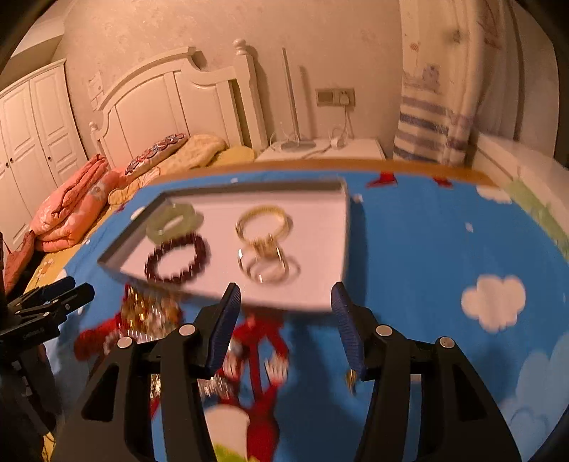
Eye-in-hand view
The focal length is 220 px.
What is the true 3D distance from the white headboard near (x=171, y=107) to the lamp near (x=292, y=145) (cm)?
76.1cm

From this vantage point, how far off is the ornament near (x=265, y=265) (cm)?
20.7cm

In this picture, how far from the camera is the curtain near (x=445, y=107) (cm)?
44.5cm

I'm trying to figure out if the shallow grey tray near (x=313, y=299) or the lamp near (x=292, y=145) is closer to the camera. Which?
the shallow grey tray

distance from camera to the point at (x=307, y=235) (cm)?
22.9cm

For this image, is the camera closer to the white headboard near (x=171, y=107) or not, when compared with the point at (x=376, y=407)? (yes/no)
no

